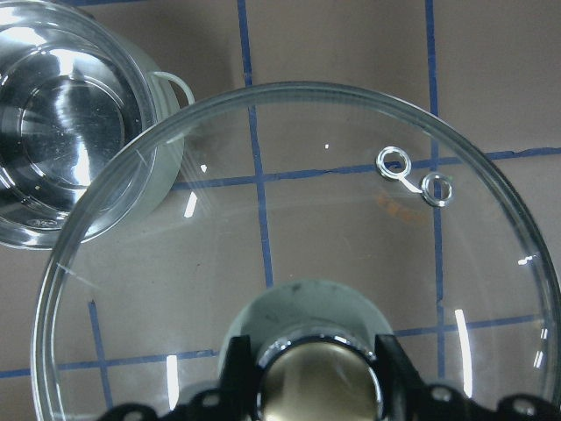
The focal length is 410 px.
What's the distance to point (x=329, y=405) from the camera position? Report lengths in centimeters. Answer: 13
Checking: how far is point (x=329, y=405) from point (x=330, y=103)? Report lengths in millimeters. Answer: 131
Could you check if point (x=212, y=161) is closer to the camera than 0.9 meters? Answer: Yes
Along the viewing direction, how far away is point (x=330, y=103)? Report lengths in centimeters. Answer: 19
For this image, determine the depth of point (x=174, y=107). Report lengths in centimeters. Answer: 45
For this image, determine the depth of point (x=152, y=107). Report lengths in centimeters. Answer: 39
